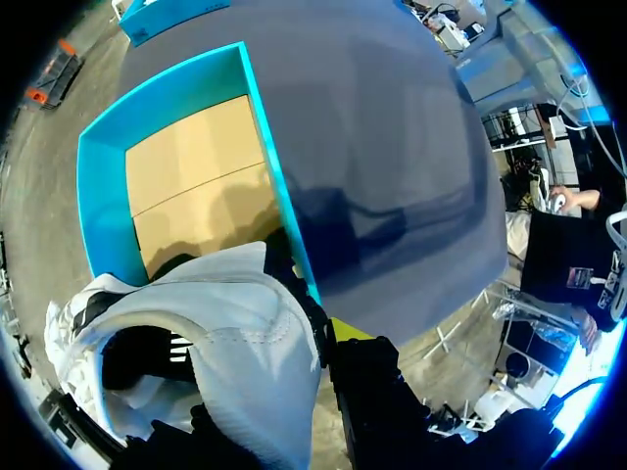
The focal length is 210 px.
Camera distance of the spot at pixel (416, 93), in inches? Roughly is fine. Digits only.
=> 14
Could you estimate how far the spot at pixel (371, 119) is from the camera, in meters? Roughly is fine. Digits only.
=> 0.34
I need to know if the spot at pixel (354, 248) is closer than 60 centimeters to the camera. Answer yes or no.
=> yes
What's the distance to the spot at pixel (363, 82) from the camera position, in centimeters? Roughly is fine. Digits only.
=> 33
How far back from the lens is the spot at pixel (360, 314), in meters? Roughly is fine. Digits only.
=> 0.38
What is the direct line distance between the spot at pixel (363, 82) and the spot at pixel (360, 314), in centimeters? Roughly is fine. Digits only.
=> 48
